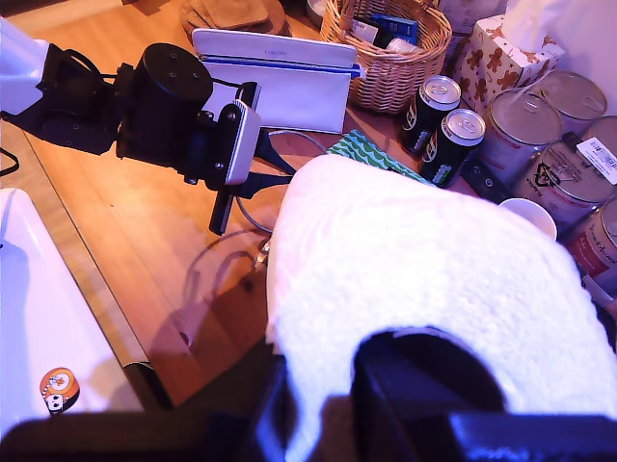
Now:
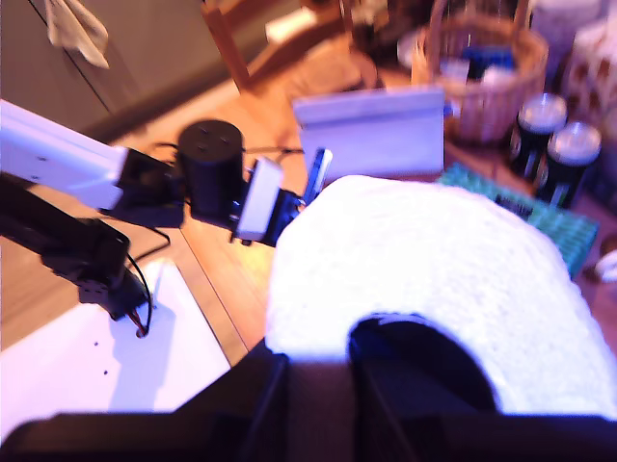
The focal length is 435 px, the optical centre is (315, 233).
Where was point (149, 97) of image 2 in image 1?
out of view
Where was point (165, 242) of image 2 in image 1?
[13, 164]
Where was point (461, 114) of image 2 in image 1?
[366, 79]
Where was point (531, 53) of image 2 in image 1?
[435, 31]
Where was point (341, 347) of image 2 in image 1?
moved
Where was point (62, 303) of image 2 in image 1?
out of view
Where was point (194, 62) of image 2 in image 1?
out of view
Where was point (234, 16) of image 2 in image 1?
out of view
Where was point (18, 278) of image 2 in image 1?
out of view
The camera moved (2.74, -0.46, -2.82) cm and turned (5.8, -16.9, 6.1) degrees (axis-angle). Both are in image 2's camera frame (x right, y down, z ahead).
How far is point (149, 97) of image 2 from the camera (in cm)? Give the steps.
Same point in image 1: out of view, so can't triangulate
Depth ≈ 212.5 cm
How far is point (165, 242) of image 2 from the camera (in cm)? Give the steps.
Same point in image 1: (13, 164)
Lens distortion: small
With the camera's turn undone = (13, 164) rotated by (-5.8, 16.9, -6.1) degrees = (174, 237)
Parallax in x = 174 − 165 = 9 px, too small to triangulate
Depth ≈ 73.8 cm
